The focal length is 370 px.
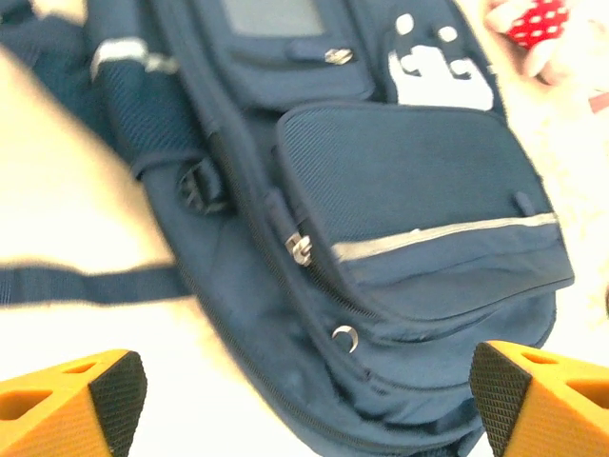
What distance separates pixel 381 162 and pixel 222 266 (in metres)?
0.123

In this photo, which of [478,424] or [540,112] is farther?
[540,112]

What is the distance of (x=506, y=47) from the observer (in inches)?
21.45

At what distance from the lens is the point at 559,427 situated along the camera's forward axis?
0.214 feet

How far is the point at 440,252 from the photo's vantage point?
0.782ft

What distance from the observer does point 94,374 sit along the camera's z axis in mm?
77

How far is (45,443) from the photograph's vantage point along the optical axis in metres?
0.062

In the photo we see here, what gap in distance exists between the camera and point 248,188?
217 millimetres

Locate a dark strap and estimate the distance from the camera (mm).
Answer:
(86, 284), 232 mm

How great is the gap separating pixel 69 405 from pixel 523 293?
266mm

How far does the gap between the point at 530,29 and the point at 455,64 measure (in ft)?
0.944

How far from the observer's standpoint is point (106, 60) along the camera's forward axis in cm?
22.6

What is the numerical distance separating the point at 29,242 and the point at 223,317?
13.0 centimetres

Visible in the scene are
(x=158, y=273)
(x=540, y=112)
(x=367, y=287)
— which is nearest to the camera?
(x=367, y=287)

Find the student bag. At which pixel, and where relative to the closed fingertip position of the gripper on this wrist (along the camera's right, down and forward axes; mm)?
[419, 218], offset (77, -39, 149)

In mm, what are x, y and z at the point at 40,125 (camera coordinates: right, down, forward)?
(-172, -67, 243)

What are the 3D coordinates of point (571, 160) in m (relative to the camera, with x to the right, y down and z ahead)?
(0.413, -0.100, 0.560)

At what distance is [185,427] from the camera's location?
0.242 m

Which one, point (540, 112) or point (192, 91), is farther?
point (540, 112)
